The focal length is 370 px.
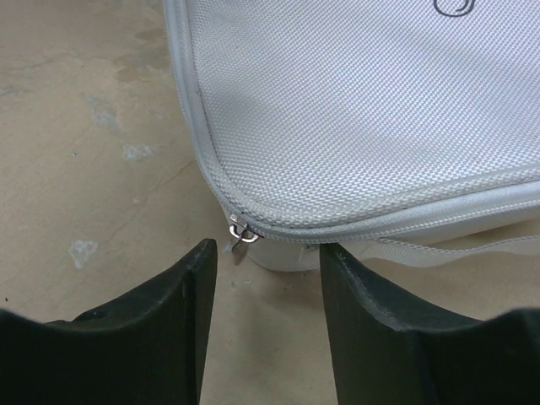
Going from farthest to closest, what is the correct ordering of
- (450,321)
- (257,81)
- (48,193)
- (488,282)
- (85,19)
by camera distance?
(85,19) → (48,193) → (488,282) → (257,81) → (450,321)

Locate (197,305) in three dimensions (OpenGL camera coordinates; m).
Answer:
(-0.022, -0.032, -0.112)

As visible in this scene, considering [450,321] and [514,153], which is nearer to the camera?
[450,321]

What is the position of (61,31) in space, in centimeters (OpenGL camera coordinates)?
(-15.5, 12.7, -27.2)

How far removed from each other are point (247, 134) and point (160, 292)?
64 millimetres

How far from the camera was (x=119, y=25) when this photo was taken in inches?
10.75

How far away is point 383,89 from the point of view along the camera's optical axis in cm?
13.7

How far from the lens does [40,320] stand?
19.9 centimetres

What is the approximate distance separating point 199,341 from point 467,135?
11.3 centimetres

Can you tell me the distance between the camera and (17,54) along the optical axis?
0.264m

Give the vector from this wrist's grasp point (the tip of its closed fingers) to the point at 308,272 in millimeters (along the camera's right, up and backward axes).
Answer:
(23, -22, -58)

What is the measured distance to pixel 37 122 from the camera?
24.4cm

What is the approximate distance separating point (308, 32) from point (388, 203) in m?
0.081

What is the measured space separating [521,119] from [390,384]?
11.1cm

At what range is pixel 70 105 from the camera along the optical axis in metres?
0.249

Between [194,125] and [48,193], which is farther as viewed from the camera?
[48,193]

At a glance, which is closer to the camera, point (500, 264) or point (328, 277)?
point (328, 277)

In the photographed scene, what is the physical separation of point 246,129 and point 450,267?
14.9cm

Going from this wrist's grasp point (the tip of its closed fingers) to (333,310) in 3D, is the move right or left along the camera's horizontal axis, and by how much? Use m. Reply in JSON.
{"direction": "right", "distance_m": 0.022}

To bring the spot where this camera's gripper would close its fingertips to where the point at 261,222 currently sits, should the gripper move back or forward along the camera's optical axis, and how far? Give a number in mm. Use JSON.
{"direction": "back", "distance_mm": 32}

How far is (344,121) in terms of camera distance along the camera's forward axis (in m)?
0.131

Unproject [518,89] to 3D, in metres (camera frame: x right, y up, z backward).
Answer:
(0.092, 0.042, -0.135)

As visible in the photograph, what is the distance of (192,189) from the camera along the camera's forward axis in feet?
0.741

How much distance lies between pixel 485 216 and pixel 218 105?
100 mm

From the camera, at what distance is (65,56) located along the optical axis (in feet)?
0.865

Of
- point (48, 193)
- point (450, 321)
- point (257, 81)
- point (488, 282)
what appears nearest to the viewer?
point (450, 321)

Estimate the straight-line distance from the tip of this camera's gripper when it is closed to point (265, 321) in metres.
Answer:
0.068
